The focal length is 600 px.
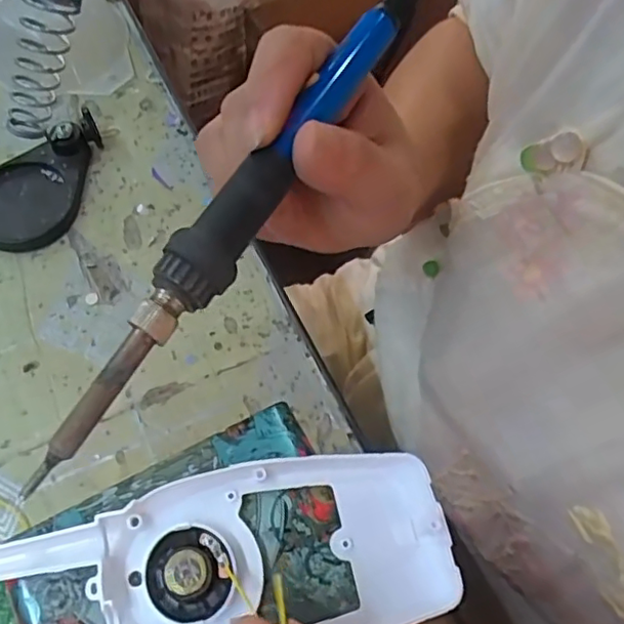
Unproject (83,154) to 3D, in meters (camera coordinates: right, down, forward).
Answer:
(-0.152, -0.104, 0.378)

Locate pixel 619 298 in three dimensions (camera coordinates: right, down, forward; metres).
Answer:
(0.099, -0.005, 0.213)

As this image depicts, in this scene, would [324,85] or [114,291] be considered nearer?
[324,85]

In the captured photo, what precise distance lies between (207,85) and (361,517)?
3.076 ft

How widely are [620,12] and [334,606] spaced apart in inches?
8.86

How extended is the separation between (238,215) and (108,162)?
9.82 inches

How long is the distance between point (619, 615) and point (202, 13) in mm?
894

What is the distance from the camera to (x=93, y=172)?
384mm

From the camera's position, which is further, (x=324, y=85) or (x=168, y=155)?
(x=168, y=155)

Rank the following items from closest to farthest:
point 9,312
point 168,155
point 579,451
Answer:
point 579,451 → point 9,312 → point 168,155

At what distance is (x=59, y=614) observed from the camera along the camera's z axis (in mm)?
192

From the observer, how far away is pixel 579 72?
23.9cm

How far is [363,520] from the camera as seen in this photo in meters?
0.211

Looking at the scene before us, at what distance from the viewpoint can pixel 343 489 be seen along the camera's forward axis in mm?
214

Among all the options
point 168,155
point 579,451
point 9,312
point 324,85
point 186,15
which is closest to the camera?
point 324,85

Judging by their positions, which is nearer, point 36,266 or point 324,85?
point 324,85

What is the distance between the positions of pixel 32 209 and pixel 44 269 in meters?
0.046

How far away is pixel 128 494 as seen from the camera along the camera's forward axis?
210 mm

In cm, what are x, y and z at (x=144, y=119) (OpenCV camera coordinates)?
(-11.8, -13.5, 40.5)

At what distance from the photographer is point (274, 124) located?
18.1cm

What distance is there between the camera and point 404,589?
200 mm

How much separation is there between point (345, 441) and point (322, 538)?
0.110 metres

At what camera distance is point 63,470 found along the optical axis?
0.981 ft
